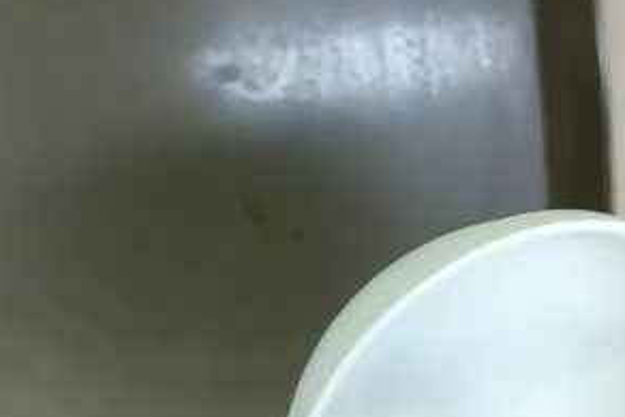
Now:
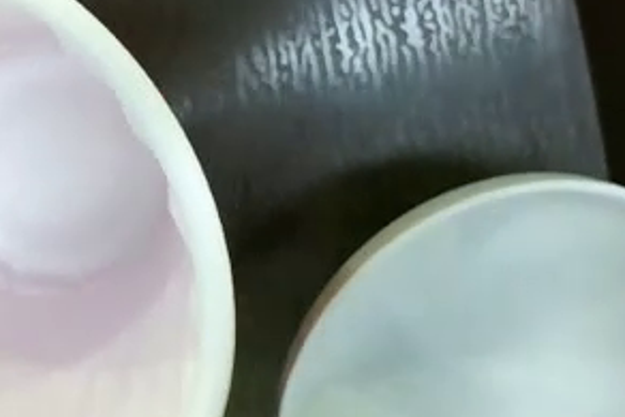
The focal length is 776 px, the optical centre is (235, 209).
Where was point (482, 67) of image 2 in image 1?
[470, 98]
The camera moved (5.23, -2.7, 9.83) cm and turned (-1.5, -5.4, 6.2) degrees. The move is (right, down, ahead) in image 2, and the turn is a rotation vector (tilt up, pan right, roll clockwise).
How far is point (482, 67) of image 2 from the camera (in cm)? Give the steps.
Match in image 1: (470, 98)
Lens distortion: too large to triangulate
Depth ≈ 18.4 cm
